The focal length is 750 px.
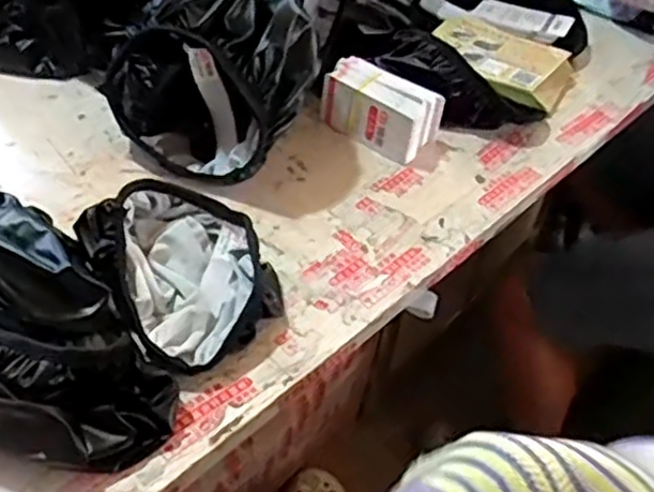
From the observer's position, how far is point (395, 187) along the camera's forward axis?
0.709m

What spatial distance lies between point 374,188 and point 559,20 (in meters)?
0.382

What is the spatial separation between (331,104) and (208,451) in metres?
0.391

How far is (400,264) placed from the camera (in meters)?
0.632

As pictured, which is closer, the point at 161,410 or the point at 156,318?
the point at 161,410

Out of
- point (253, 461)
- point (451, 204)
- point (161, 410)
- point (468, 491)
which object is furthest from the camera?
point (253, 461)

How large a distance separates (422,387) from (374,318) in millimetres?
1006

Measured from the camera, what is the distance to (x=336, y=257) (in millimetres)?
632

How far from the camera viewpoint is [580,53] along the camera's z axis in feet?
2.927

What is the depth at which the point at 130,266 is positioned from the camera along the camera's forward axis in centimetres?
53.6

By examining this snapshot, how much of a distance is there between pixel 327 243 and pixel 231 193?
10.1 centimetres

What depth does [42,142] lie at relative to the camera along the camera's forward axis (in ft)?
2.327

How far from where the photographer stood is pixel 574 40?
88.8 centimetres

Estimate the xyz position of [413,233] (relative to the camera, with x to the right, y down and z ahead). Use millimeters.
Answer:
(73, -12, 661)

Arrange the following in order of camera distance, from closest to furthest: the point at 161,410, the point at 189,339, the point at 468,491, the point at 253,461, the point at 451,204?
1. the point at 468,491
2. the point at 161,410
3. the point at 189,339
4. the point at 451,204
5. the point at 253,461

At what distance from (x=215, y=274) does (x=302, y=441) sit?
0.652 m

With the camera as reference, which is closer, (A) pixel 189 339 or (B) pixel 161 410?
(B) pixel 161 410

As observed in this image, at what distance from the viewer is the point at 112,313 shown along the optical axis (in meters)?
0.505

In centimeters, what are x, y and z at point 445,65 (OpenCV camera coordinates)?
(11.6, -17.9, 75.8)

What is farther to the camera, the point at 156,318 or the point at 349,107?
the point at 349,107

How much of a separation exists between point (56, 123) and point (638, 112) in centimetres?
61.7

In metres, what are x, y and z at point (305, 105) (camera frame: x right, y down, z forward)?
(-0.025, -0.150, 0.802)

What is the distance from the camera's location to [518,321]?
3.811 feet
